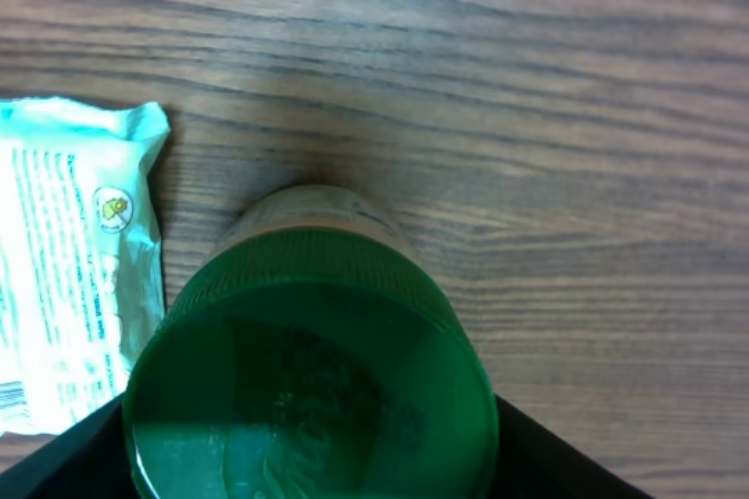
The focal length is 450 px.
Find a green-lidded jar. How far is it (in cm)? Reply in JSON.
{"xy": [311, 395], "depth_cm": 6.8}
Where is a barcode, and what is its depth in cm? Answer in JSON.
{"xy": [6, 394], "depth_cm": 14.9}
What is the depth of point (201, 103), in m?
0.142
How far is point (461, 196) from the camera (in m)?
0.148
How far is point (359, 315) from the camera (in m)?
0.065
